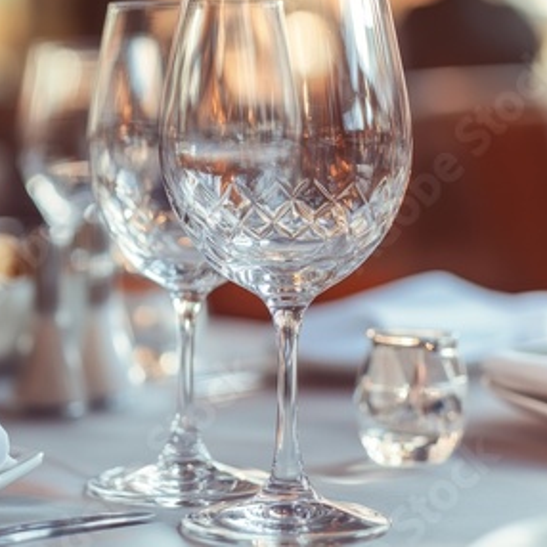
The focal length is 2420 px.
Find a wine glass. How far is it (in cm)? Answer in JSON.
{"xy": [152, 243], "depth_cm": 99.1}
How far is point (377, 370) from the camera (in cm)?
105.3
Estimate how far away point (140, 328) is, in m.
1.29
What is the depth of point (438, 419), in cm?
102.8
